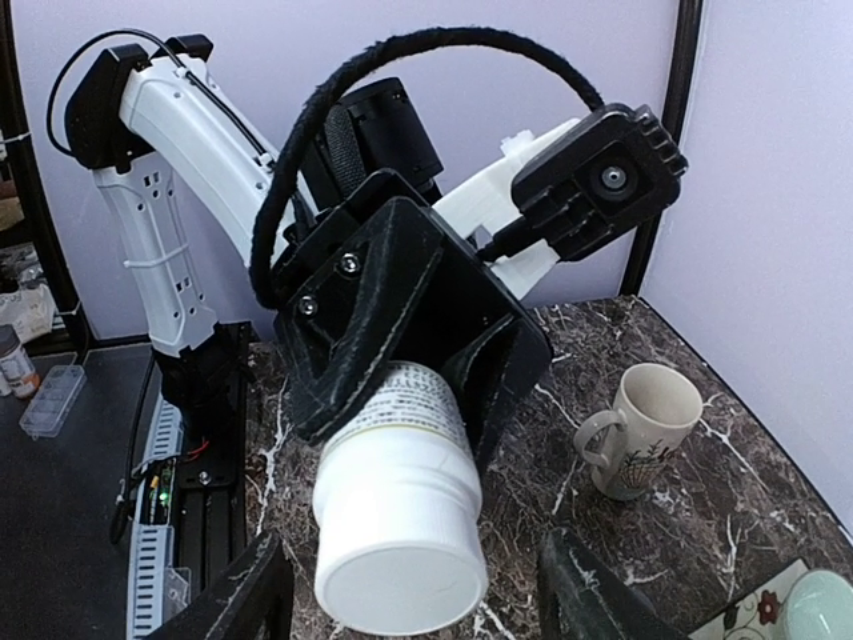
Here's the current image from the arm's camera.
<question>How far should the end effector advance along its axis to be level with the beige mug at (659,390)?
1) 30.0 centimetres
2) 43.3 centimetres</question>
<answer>1) 30.0 centimetres</answer>
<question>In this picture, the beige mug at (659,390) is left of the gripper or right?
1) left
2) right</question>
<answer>2) right</answer>
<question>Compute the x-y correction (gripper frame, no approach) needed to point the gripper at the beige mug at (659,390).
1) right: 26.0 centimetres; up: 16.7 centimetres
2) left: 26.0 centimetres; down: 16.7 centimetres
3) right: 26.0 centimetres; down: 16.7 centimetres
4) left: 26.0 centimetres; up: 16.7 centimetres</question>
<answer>3) right: 26.0 centimetres; down: 16.7 centimetres</answer>
